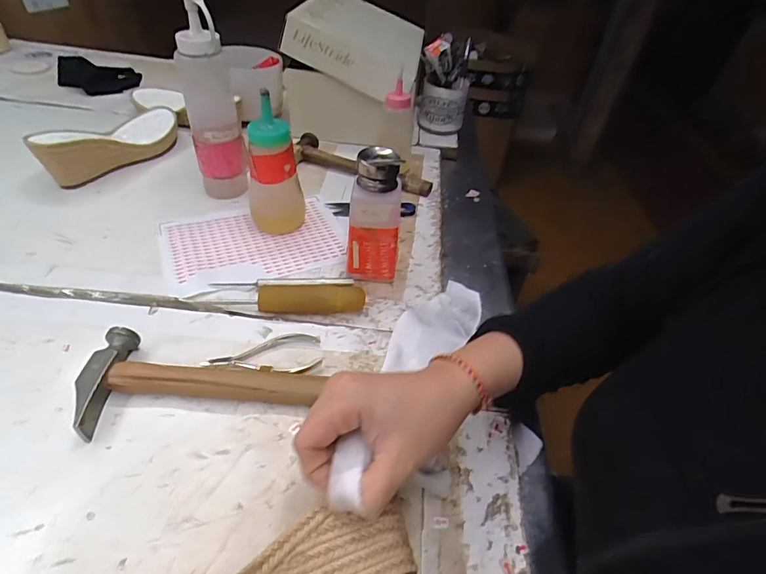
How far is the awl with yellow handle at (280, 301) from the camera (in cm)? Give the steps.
Edge pixels: (196, 302), (365, 302)
True size ≈ 17.1 cm
Apparent size = 365 − 196 = 169 px
Focal length ≈ 430 px
Depth = focal length × true size ÷ apparent size = 430 × 17.1 ÷ 169 = 43.5 cm
